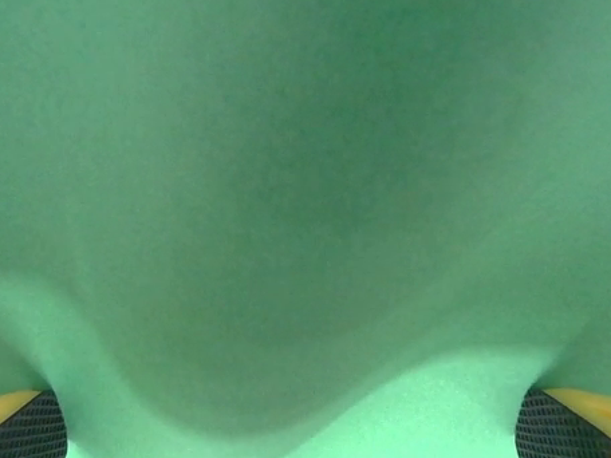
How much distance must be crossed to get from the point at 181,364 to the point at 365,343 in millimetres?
29

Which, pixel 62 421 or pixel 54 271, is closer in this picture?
pixel 54 271

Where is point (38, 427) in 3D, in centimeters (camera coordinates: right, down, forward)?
(-4.4, 3.3, 8.5)

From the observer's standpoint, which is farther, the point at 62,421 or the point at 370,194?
the point at 62,421

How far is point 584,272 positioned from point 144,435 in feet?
0.250

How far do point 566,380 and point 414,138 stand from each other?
0.053 meters

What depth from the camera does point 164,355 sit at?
0.082 meters

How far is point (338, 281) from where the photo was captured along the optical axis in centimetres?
7.4

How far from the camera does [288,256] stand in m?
0.071

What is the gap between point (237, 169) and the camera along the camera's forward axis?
0.208 feet

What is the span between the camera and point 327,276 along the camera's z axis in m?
0.073

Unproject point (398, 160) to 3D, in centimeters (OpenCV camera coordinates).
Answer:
(1.1, -0.8, 6.3)

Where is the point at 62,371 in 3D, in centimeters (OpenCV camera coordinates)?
(-3.9, 2.3, 8.3)

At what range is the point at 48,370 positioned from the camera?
3.26 inches

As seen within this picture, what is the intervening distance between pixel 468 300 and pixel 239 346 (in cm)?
3.4

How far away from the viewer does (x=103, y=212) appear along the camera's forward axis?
66mm

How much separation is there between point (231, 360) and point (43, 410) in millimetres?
34

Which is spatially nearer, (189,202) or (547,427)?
(189,202)

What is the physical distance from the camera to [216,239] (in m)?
0.069

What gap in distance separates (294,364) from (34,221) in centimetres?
4.3

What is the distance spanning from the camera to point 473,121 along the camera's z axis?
2.39 inches
